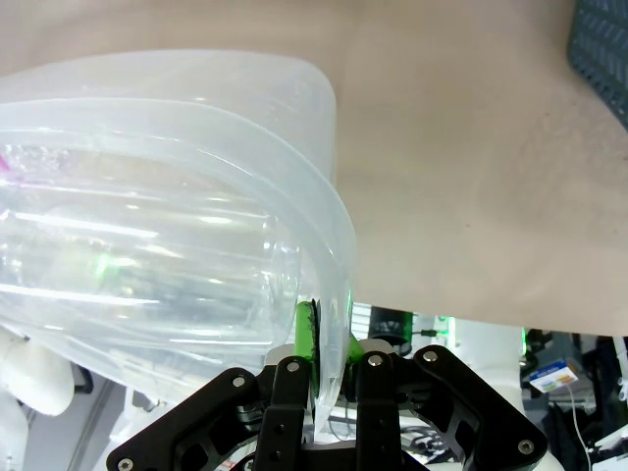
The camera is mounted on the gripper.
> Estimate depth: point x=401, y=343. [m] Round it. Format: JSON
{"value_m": 0.58}
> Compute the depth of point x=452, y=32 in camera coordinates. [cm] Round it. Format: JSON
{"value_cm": 20}
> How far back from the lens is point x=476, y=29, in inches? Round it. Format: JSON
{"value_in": 8}
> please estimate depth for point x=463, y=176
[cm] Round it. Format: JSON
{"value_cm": 28}
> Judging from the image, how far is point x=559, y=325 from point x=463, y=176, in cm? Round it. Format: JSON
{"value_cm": 28}
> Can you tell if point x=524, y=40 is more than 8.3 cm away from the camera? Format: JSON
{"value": true}
